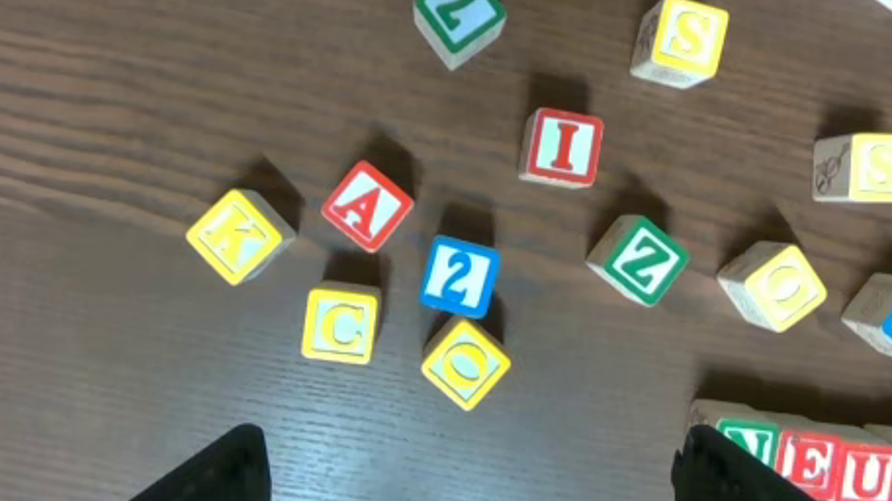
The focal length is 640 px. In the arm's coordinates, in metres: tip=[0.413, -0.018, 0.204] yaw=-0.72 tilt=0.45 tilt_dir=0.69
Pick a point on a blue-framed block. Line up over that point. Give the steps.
Blue-framed block: pixel (439, 302)
Spot straight below the gripper: (432, 311)
Error right in the picture: about 0.003 m
Error up in the picture: about 0.004 m
Picture right, in the arm's axes = (cos(yaw), sin(yaw)) = (cos(-0.72), sin(-0.72)) = (0.752, -0.659)
Picture up, in the arm's axes = (-sin(yaw), cos(yaw)) = (0.659, 0.752)
Move = error right * picture right + error up * picture up = 0.003 * (0.752, -0.659) + 0.004 * (0.659, 0.752) = (0.005, 0.001) m
Goal = tip + move = (0.413, -0.018) + (0.005, 0.001) = (0.418, -0.017) m
Distance to move = sqrt(0.005^2 + 0.001^2) = 0.005 m
Lined up before the move (within 0.02 m)? 0.005 < 0.02, so yes
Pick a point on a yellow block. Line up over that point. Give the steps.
Yellow block: pixel (466, 364)
Spot straight below the gripper: (432, 311)
Error right in the picture: about 0.015 m
Error up in the picture: about -0.024 m
Picture right, in the arm's axes = (cos(yaw), sin(yaw)) = (cos(-0.72), sin(-0.72)) = (0.752, -0.659)
Picture up, in the arm's axes = (-sin(yaw), cos(yaw)) = (0.659, 0.752)
Move = error right * picture right + error up * picture up = 0.015 * (0.752, -0.659) + (-0.024) * (0.659, 0.752) = (-0.005, -0.028) m
Goal = tip + move = (0.413, -0.018) + (-0.005, -0.028) = (0.408, -0.046) m
Distance to move = sqrt((-0.005)^2 + (-0.028)^2) = 0.028 m
Lined up before the move (within 0.02 m)? 0.028 >= 0.02, so no
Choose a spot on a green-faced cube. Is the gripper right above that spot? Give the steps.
Green-faced cube: pixel (456, 10)
Spot straight below the gripper: (432, 311)
Error right in the picture: about 0.010 m
Error up in the picture: about 0.128 m
Picture right, in the arm's axes = (cos(yaw), sin(yaw)) = (cos(-0.72), sin(-0.72)) = (0.752, -0.659)
Picture up, in the arm's axes = (-sin(yaw), cos(yaw)) = (0.659, 0.752)
Move = error right * picture right + error up * picture up = 0.010 * (0.752, -0.659) + 0.128 * (0.659, 0.752) = (0.092, 0.090) m
Goal = tip + move = (0.413, -0.018) + (0.092, 0.090) = (0.505, 0.072) m
Distance to move = sqrt(0.092^2 + 0.090^2) = 0.129 m
Lined up (within 0.02 m)? 0.129 >= 0.02, so no
